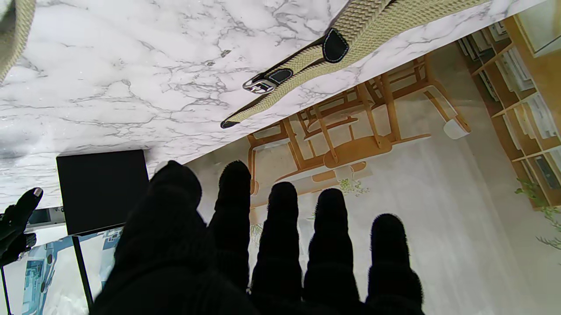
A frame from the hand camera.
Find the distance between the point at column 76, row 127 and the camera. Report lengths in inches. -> 13.8 in
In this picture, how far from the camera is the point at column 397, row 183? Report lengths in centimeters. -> 60.1 cm
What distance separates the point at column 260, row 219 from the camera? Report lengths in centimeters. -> 71.6 cm
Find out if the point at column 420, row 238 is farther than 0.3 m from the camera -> yes
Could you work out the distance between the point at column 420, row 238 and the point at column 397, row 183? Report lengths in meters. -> 0.138 m
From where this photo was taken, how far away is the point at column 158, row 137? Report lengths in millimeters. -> 471 mm
